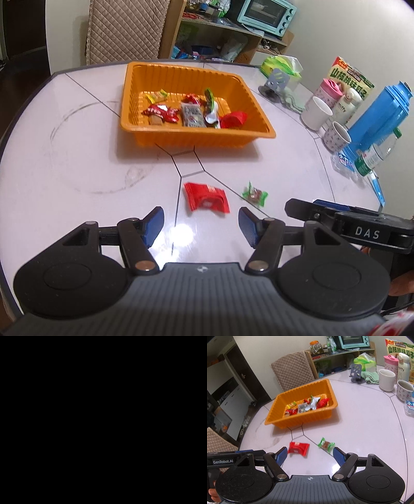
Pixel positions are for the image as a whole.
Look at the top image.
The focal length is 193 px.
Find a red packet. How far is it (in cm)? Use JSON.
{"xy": [207, 198], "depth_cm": 27.4}
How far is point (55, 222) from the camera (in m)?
0.21
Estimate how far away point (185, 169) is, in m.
0.33
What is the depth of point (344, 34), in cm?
76.8
